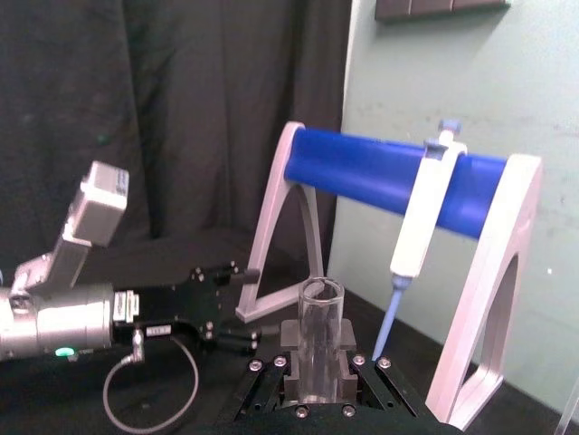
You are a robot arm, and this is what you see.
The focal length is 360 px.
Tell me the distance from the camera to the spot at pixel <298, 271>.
The spot at pixel <298, 271> sits about 681 millimeters away.

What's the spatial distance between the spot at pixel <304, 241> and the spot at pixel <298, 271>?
The distance is about 344 millimeters.

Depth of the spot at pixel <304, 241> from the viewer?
Looks like 1023 millimeters.

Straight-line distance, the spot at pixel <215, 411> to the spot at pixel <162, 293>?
143 millimeters

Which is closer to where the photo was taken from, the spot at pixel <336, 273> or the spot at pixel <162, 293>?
The spot at pixel <162, 293>.

